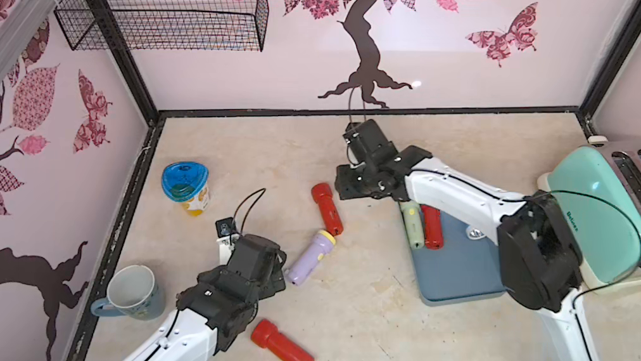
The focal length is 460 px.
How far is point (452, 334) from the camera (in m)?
0.87
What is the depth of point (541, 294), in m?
0.56
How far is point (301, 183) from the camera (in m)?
1.09
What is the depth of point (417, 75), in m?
1.22
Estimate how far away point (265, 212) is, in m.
1.05
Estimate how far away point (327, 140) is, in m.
1.18
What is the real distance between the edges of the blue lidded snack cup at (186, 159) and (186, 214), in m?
0.12
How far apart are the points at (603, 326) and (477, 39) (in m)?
0.69
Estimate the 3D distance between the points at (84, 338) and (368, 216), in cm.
62.2
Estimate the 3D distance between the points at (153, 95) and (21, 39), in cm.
48.0
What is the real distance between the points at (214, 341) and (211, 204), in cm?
51.5
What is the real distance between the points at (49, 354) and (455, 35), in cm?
108.0
